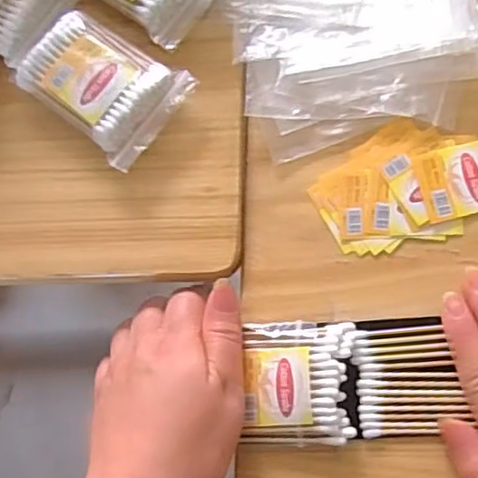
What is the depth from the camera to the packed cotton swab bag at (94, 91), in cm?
35.1
